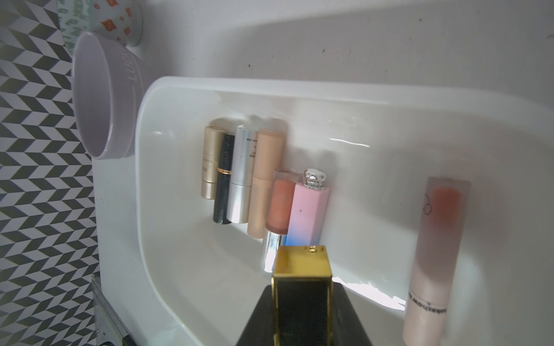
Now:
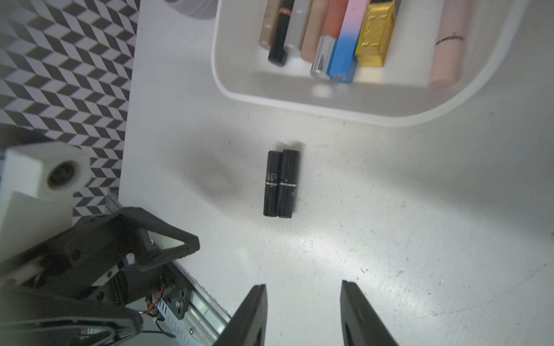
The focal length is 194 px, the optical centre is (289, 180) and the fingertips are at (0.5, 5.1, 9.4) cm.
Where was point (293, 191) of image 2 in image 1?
out of view
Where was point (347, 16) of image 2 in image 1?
[293, 216]
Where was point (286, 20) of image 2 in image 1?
[225, 184]
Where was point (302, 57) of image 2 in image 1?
[249, 233]
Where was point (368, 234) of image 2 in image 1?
out of view
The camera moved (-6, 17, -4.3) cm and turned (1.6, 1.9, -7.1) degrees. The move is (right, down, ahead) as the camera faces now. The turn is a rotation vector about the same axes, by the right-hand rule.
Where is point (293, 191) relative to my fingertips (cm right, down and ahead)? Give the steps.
In image 1: out of view, so can't triangulate
Depth by eye ≈ 23.0 cm
Right of the camera = (x − centre x) × depth ÷ focal length = (293 − 289) × 23.0 ÷ 194 = 0.5 cm
Down from the camera = (y − centre y) × depth ÷ focal length = (191 − 180) × 23.0 ÷ 194 = 1.3 cm
From the fingertips = (right, down, depth) − fingertips = (0.5, 1.3, 23.0) − (0.5, 5.1, 9.4) = (0.0, -3.8, 13.6) cm
Is that point where the fingertips would close? no
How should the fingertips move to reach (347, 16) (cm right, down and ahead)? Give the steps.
In image 1: (293, 216)
Lens distortion: small
Corrected for the turn = (293, 216) rotated by (-1.6, -1.9, 7.1) degrees = (282, 221)
Disparity in y = 221 − 16 = 205 px
Pixels from centre = 221 − 180 = 41 px
Depth = (focal length × move down − pixels from centre × move ahead) ÷ disparity = (194 × 17 − 41 × (-4.3)) ÷ 205 = (3298 − (-176.3)) ÷ 205 = 3474.3 ÷ 205 = 16.9 cm
Right of the camera ≈ 5.1 cm
Down from the camera ≈ -13.4 cm
From the fingertips = (right, down, depth) − fingertips = (5.1, -13.4, 16.9) − (0.5, 5.1, 9.4) = (4.6, -18.5, 7.5) cm
Is that point where the fingertips would close? no
